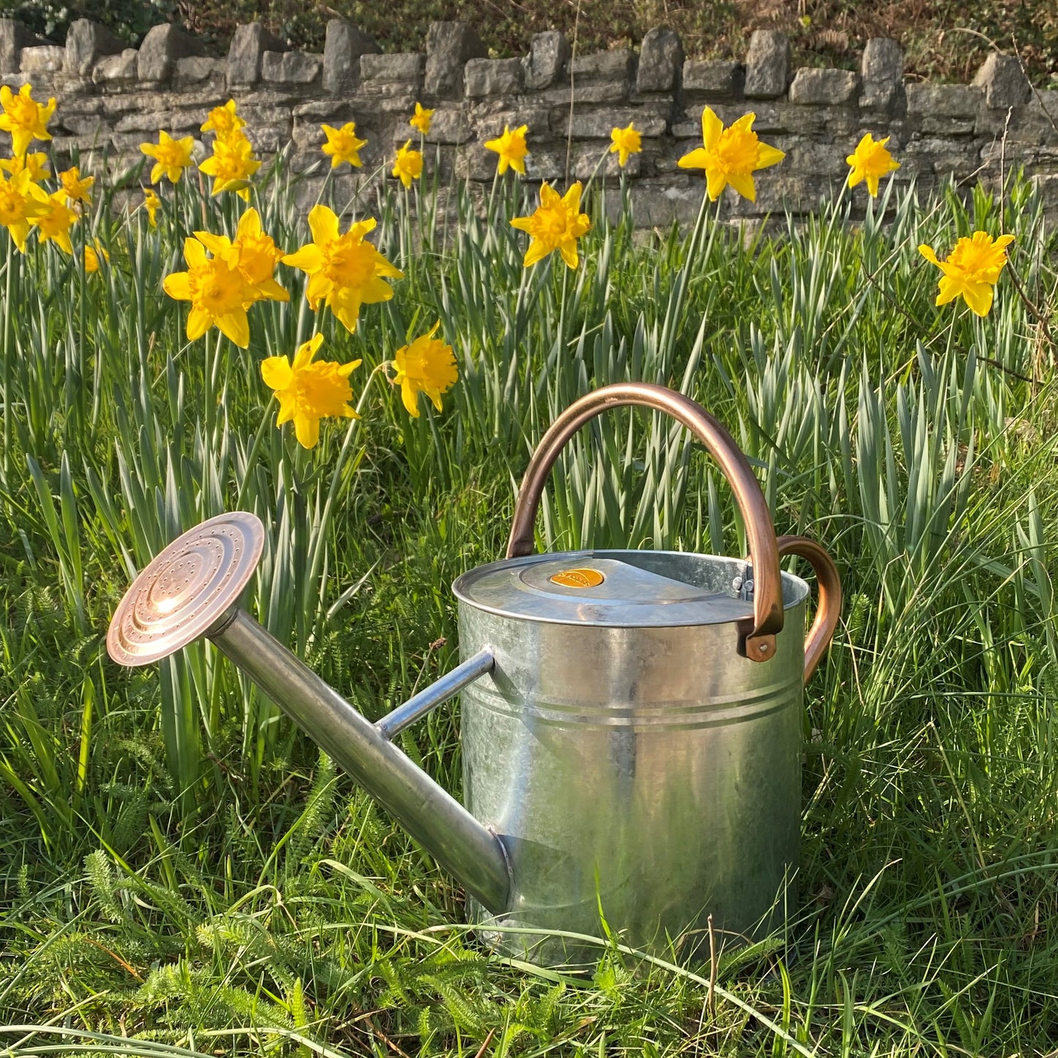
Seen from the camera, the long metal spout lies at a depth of 834mm.
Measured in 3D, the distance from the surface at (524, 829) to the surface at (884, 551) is 393mm.
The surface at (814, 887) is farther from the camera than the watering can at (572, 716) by 143mm.
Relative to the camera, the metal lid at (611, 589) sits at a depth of 908mm.
